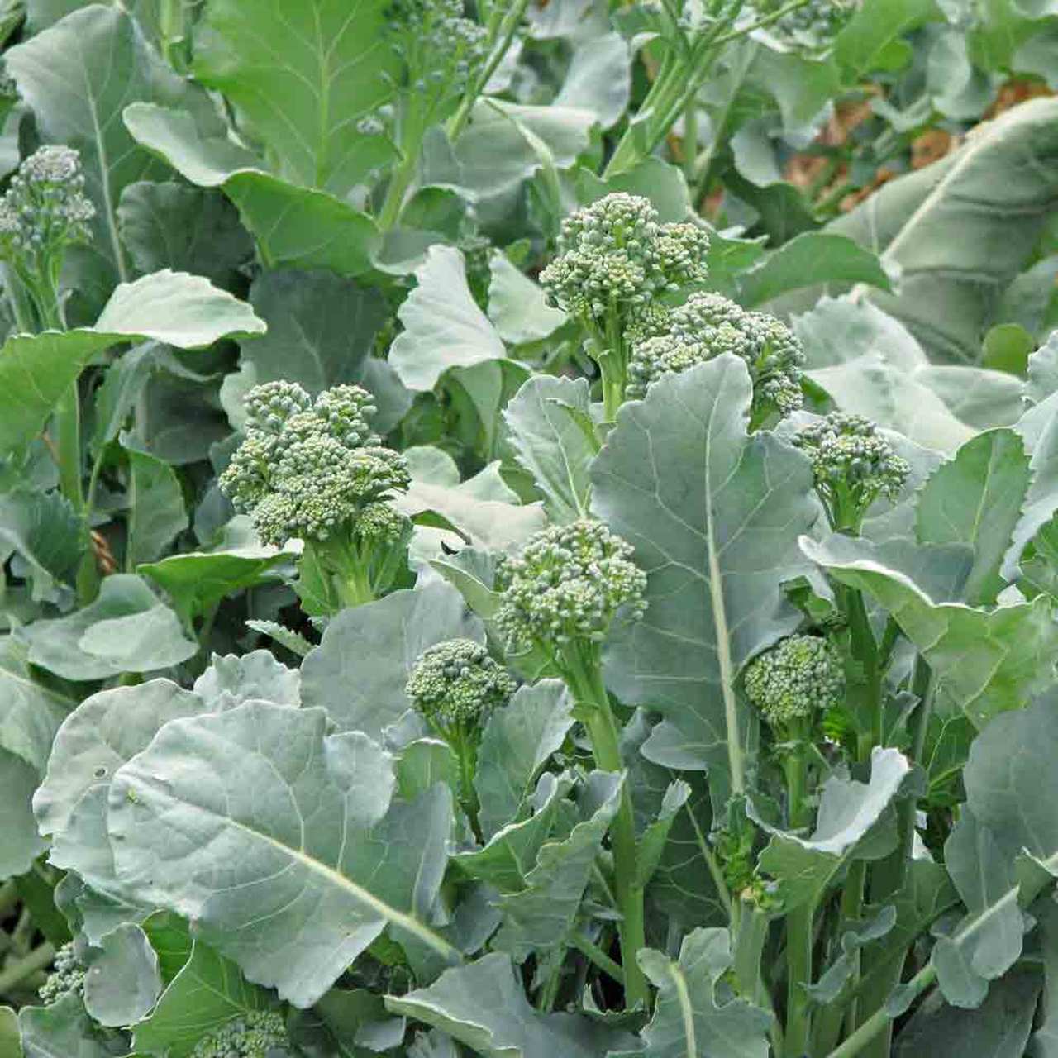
Distance of the broccoli leaf at x=702, y=556 from the lens?
(A) 166.9 centimetres (B) 95.8 centimetres (C) 55.0 centimetres (D) 31.6 centimetres
B

Depth to the broccoli floret at x=321, y=483, please.
(A) 343.2 centimetres (B) 95.8 centimetres (C) 181.4 centimetres (D) 50.6 centimetres
B

please estimate depth for the thick green stem at x=619, y=830
(A) 61.5 centimetres (B) 26.7 centimetres (C) 40.5 centimetres (D) 93.4 centimetres
D

how far is the broccoli floret at x=321, y=483 from point x=126, y=814 in real life
(A) 9.3 centimetres (B) 14.8 centimetres
B

What's the distance from my viewpoint to point x=999, y=682?
(A) 92.2 centimetres (B) 61.9 centimetres
A

More than 63 centimetres between the camera and point x=732, y=440?
(A) Yes (B) No
A

